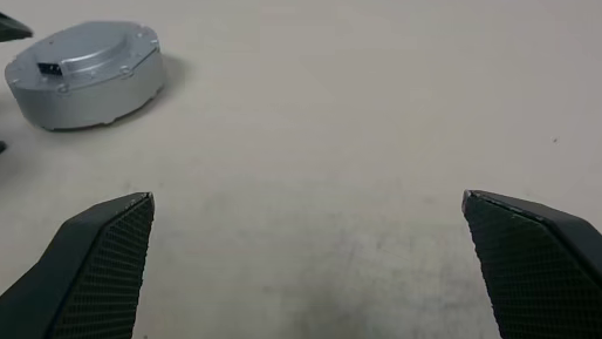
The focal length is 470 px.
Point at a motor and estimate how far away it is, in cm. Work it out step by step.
Pixel: (87, 73)
Endpoints: (17, 104), (160, 47)
Size in pixels = sqrt((160 - 17)^2 + (104 - 47)^2) = 154 px
Real size ≈ 8.8 cm
Distance from the camera = focal length * real size / size in pixels = 470 * 8.8 / 154 = 26.9 cm
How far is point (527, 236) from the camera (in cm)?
7.9
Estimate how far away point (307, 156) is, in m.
0.22
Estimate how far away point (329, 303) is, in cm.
16.0
